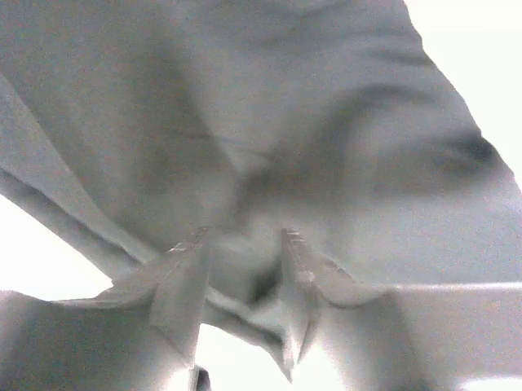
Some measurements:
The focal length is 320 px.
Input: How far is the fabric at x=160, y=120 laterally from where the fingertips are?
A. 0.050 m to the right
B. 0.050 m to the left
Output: B
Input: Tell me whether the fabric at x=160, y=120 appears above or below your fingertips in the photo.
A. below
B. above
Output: B
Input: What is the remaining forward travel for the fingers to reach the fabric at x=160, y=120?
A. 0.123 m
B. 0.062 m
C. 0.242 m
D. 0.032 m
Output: B
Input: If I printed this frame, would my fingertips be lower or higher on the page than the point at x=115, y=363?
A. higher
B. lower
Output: A
